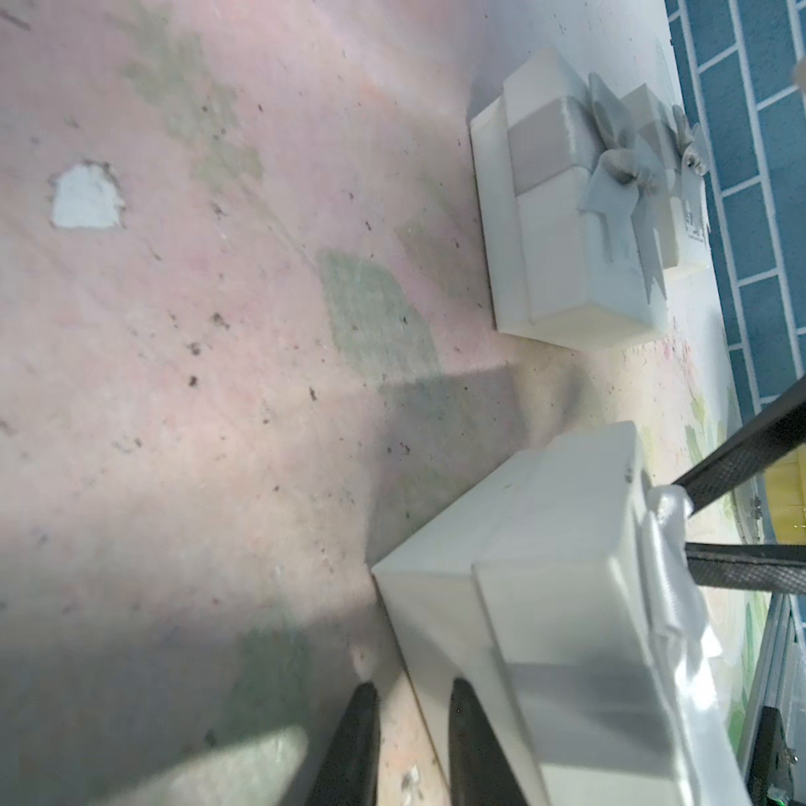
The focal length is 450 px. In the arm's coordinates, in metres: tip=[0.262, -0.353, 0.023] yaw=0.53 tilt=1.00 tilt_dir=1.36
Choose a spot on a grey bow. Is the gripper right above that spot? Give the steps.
Grey bow: at (626, 177)
Going straight down, the gripper lands at: (397, 683)
Error right in the image ≈ 0.062 m
Error up in the image ≈ 0.132 m
Image right, in the arm's axes = (cos(yaw), sin(yaw)) = (cos(0.53), sin(0.53)) = (0.863, 0.506)
Image up, in the arm's axes = (-sin(yaw), cos(yaw)) = (-0.506, 0.863)
Move = error right × image right + error up × image up = 0.062 × (0.863, 0.506) + 0.132 × (-0.506, 0.863) = (-0.013, 0.145) m
Goal = tip + move = (0.262, -0.353) + (-0.013, 0.145) = (0.249, -0.208) m
Length of the move = √((-0.013)² + 0.145²) = 0.146 m
Lined up (within 0.02 m)? 0.146 ≥ 0.02, so no
